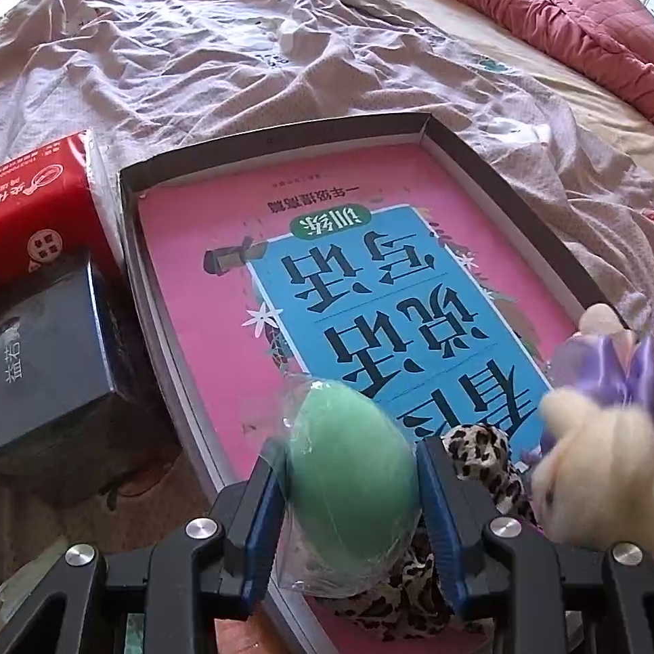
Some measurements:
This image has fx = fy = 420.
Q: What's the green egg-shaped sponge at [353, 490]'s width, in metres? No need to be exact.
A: 0.03 metres
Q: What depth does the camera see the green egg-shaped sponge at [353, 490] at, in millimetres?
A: Maybe 99 millimetres.
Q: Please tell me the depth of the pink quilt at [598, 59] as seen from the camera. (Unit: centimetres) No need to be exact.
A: Roughly 51 centimetres from the viewpoint.
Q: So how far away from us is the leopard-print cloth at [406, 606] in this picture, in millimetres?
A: The camera is 127 millimetres from the leopard-print cloth at [406, 606].
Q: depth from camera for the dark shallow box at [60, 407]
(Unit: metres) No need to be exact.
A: The camera is 0.11 metres from the dark shallow box at [60, 407].
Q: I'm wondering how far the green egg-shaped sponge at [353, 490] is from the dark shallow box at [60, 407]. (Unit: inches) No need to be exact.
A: Around 4 inches, point to point.
